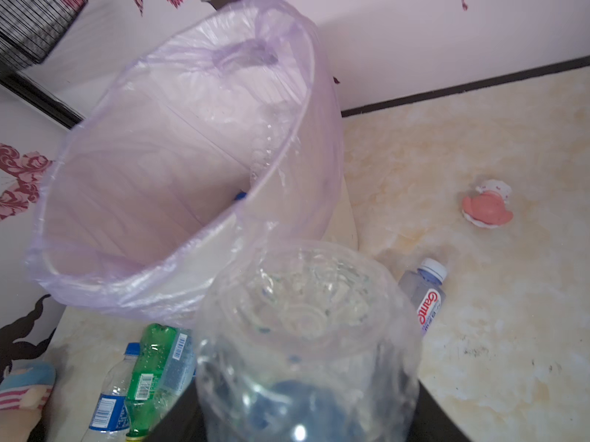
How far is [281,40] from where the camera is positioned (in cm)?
22.4

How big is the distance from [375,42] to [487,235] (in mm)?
371

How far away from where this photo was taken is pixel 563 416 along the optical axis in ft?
0.840

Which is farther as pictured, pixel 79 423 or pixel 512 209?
pixel 79 423

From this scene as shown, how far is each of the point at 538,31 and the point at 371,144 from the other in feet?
1.068

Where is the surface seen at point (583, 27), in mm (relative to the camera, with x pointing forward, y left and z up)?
(387, -491, 305)

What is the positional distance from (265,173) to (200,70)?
238 millimetres

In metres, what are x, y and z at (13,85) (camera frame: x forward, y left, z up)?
(0.571, 0.628, 0.283)

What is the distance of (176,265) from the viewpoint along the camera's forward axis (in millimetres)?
135

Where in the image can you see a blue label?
(305, 407)

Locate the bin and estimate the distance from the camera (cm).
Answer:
(174,283), 14.2 cm

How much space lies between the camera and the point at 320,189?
0.180m

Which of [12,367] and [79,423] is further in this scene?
[12,367]

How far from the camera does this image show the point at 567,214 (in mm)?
316

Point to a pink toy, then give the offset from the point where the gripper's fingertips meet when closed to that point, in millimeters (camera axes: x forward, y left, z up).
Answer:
(488, 207), offset (232, -262, 66)

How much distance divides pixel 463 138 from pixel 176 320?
0.484 metres

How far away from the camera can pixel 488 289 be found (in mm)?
320

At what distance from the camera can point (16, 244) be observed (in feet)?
1.979

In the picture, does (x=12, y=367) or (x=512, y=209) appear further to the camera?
(x=12, y=367)

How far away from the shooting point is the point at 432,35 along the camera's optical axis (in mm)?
427
